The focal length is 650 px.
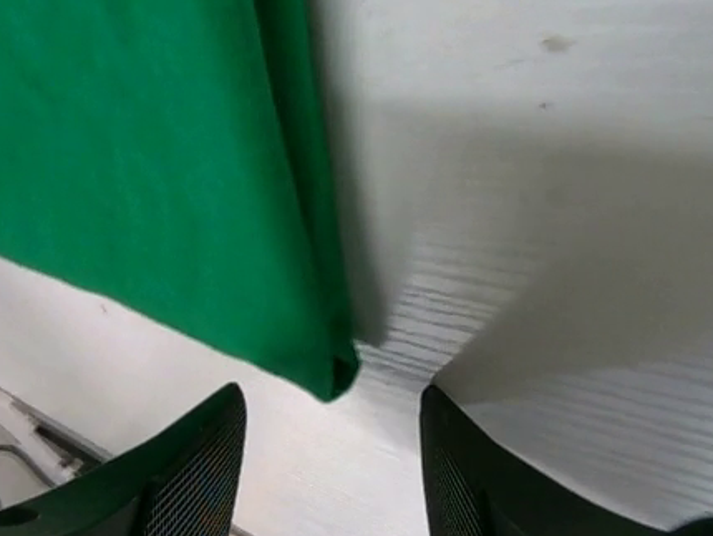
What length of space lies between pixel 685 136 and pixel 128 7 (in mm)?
79

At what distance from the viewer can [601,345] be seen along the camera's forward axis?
0.103m

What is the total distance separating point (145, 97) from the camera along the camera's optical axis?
11.3 cm

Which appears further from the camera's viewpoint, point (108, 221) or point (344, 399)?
point (344, 399)

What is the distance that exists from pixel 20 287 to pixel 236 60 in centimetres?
23.5

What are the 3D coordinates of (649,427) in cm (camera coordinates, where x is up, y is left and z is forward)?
(-2.7, -5.0, 10.9)

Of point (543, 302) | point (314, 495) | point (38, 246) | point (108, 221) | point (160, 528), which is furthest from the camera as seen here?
point (314, 495)

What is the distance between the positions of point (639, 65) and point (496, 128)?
0.020m

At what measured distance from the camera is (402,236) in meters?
0.113

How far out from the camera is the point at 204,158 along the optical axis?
0.371 feet

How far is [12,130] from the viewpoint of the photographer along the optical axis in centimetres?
14.4

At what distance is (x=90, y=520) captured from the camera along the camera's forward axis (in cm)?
7.0

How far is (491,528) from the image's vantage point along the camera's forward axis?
7.0 centimetres

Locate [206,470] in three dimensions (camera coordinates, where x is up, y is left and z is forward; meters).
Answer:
(-0.033, 0.025, 0.105)

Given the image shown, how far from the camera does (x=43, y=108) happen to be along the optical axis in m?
0.132

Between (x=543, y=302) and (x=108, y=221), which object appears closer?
(x=543, y=302)

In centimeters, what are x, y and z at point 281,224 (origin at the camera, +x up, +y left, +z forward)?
(0.7, 1.3, 11.5)

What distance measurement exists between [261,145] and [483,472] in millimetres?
60

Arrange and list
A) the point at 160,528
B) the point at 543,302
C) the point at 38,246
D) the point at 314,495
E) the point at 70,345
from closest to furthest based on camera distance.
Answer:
1. the point at 160,528
2. the point at 543,302
3. the point at 38,246
4. the point at 314,495
5. the point at 70,345

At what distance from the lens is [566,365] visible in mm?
111

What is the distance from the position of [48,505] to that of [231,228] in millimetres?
60

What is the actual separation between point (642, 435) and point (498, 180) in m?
0.055

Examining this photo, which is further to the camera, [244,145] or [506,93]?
[244,145]
